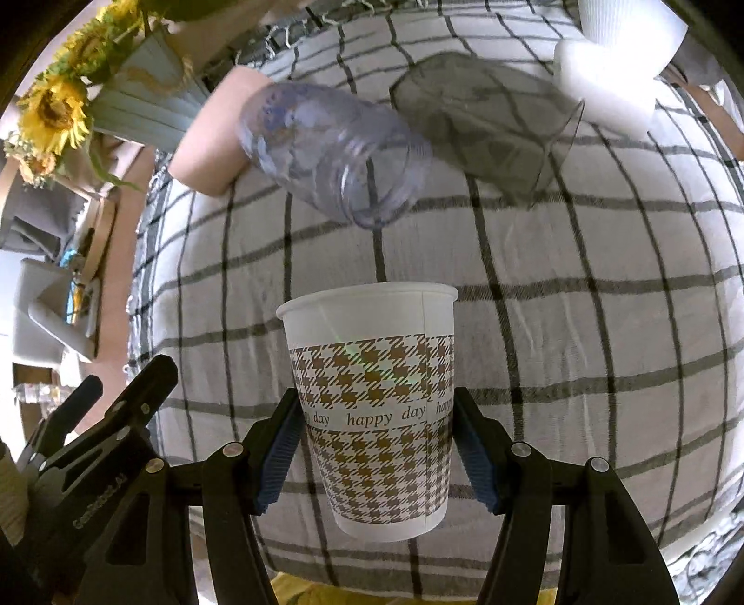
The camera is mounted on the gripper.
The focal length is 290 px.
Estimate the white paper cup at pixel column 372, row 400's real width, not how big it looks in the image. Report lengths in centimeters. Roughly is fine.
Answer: 5 centimeters
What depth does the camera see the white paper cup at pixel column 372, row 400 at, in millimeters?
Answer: 81 millimeters
